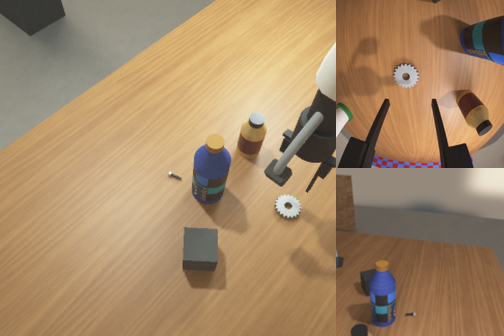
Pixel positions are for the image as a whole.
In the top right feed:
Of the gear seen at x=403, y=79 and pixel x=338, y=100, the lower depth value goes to the gear seen at x=403, y=79.
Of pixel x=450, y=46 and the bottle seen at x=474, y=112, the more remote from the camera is pixel x=450, y=46.
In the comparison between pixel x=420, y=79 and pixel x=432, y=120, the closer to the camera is pixel x=420, y=79.
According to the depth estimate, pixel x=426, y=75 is 16.3cm from the camera.
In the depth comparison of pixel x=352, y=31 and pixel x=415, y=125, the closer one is pixel x=352, y=31.
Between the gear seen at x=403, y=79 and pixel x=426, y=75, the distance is 4.5cm.
